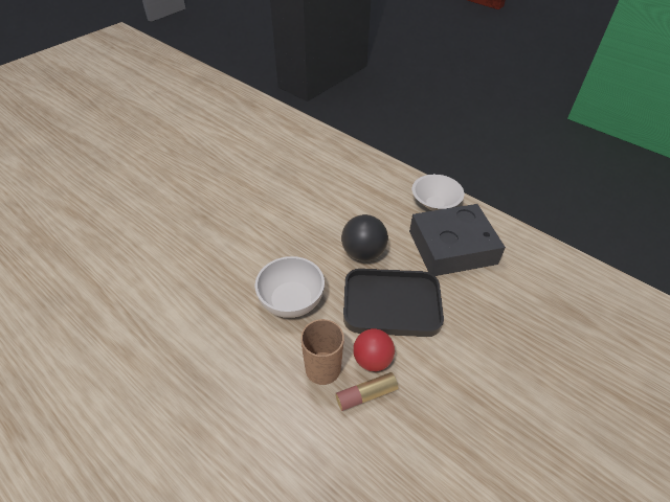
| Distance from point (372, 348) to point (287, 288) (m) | 0.17 |
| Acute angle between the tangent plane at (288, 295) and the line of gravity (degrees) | 90 |
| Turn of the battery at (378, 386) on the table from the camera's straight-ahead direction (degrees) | 68 |
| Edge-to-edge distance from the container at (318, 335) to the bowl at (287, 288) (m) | 0.04 |
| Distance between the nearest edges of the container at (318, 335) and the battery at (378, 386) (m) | 0.02 |
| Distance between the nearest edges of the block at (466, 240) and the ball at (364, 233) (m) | 0.05 |
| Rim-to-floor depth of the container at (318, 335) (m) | 0.07 |
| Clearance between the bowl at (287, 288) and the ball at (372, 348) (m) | 0.07 |
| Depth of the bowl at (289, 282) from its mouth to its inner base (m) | 0.03 |
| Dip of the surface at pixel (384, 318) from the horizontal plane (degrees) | 0 |
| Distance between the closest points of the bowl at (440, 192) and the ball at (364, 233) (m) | 0.09 |
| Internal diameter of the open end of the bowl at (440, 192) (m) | 0.07 |
